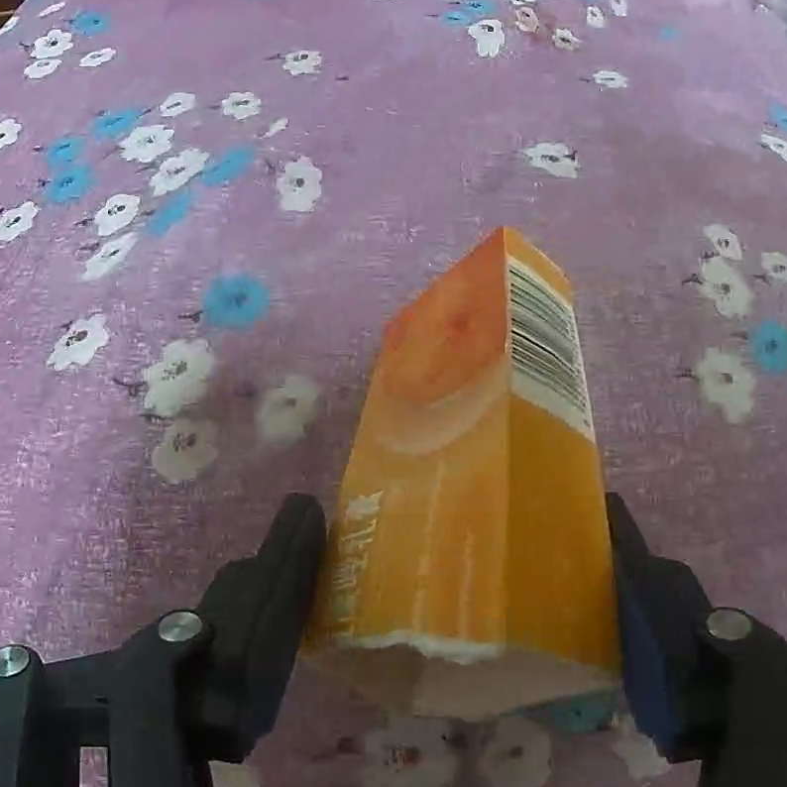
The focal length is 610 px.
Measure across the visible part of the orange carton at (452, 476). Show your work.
Physical size ≈ 4.9 cm
Edge pixels: (340, 487), (601, 462)
Size in pixels = √((601 − 340)² + (487 − 462)²) = 262 px
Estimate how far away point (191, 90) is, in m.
0.240
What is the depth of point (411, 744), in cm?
11.9
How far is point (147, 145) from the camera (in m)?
0.216
